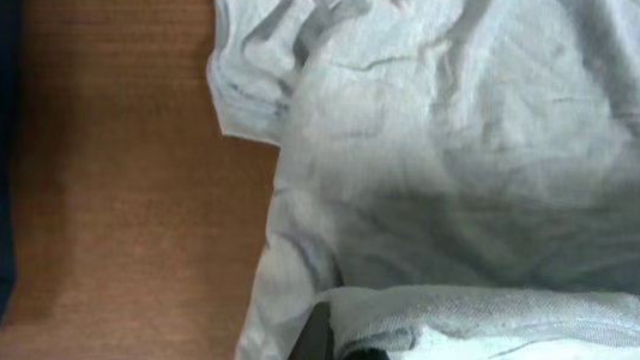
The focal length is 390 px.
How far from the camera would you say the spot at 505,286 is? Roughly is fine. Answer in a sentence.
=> The spot at 505,286 sits about 198 mm away.
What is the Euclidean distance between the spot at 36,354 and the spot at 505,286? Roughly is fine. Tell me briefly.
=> Just about 241 mm.
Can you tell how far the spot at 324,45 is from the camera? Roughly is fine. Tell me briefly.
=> Depth: 210 mm.
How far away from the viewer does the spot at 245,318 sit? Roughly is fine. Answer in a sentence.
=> I'd estimate 199 mm.
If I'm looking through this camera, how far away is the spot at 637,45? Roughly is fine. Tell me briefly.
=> 210 mm, roughly.
